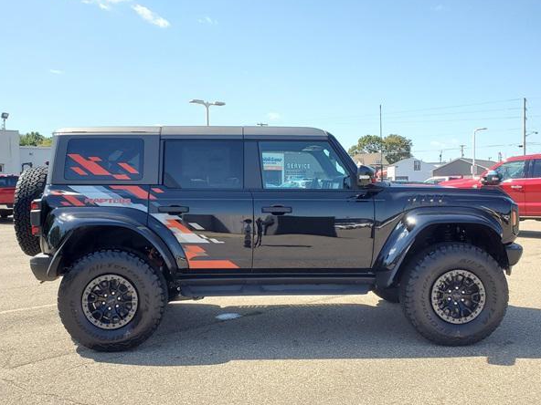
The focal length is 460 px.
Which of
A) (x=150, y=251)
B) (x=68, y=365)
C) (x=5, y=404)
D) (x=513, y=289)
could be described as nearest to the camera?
(x=5, y=404)

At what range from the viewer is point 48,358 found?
3904 mm

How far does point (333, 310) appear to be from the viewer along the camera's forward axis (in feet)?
17.7

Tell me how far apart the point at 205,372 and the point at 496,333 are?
2.91 m

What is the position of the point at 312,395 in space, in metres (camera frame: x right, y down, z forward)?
(0.30, 1.38, 3.23)

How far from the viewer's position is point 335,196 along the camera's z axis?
4.31m

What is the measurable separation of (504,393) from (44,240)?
4012 mm

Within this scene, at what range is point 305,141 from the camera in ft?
14.5

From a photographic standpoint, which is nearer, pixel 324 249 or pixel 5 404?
pixel 5 404

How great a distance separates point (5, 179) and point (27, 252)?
13.9 metres

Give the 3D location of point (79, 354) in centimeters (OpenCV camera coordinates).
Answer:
(-170, 135, 404)

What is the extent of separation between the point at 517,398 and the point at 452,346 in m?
1.00

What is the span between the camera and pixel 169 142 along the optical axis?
171 inches

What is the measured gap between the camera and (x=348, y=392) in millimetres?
3274

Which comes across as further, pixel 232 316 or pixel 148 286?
pixel 232 316

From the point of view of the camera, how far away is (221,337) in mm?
4464

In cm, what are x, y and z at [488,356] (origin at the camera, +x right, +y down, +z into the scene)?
(189, 134, 394)

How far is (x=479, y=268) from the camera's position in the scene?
164 inches

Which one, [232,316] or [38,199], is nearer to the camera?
[38,199]

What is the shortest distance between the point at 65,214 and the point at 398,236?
304cm

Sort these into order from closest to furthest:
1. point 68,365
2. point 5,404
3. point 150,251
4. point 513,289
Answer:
1. point 5,404
2. point 68,365
3. point 150,251
4. point 513,289

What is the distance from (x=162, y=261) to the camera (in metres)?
4.50

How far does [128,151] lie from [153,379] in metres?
2.07
